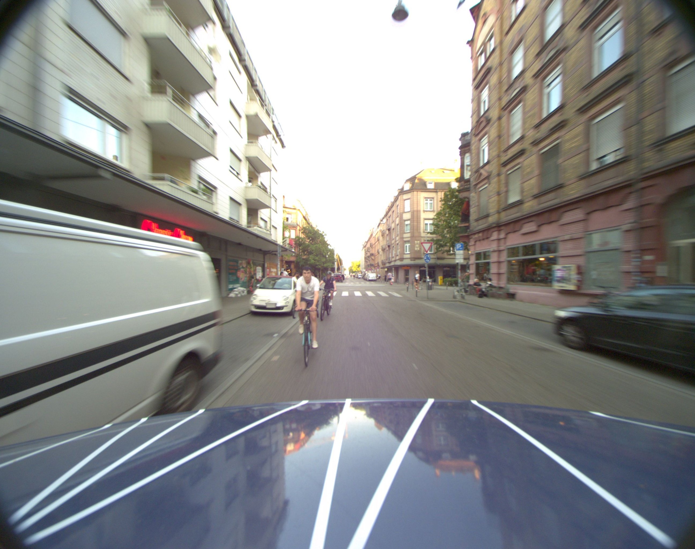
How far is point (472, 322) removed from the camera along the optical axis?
8.83m

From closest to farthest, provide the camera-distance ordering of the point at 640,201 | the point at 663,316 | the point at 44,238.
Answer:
the point at 44,238
the point at 663,316
the point at 640,201

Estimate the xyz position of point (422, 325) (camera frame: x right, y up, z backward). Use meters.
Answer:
(2.43, -1.60, -8.10)

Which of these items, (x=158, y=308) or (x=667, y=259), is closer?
(x=158, y=308)

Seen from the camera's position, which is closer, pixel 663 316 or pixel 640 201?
pixel 663 316

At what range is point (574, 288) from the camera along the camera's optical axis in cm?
952

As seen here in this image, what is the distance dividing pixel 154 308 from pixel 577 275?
43.0 feet

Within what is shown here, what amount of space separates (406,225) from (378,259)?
31.8 m

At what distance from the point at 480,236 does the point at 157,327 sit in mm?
18316

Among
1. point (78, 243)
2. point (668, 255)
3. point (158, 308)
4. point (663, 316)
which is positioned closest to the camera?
point (78, 243)

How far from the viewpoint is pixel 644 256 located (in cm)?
753

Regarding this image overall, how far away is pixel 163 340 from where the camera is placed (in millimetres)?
2364

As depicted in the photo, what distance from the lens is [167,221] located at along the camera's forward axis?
8.92 metres

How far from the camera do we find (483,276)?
17.5 m

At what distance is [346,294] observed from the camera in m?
19.9

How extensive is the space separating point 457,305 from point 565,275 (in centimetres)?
466

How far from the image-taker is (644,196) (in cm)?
751

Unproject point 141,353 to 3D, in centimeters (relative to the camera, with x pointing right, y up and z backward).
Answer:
(-178, -66, -210)

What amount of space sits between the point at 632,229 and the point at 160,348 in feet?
41.1

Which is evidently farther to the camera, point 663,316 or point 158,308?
point 663,316

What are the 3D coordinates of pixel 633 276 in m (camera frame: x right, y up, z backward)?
(9.19, 0.02, -7.88)

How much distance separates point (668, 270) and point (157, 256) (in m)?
12.3

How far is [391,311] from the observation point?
1121 cm
